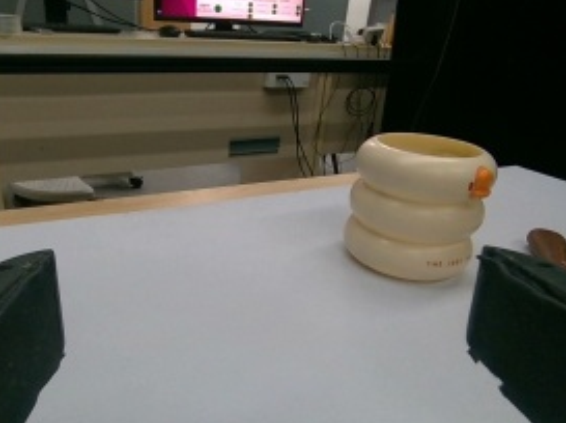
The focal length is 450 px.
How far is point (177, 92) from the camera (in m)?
1.48
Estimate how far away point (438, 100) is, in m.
1.45
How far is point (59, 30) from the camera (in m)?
1.48
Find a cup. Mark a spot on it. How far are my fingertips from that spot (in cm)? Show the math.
Where the fingertips would meet: at (257, 270), depth ≈ 11.4 cm
Cup: at (419, 204), depth ≈ 32.9 cm
Ahead = object depth - fingertip depth = 32.9 - 11.4 = 21.5 cm
Right of the fingertips ≈ 13.7 cm
Down from the fingertips ≈ -3.4 cm
Total distance = √(ahead² + right² + down²) = √(21.5² + 13.7² + (-3.4)²) = 25.7 cm
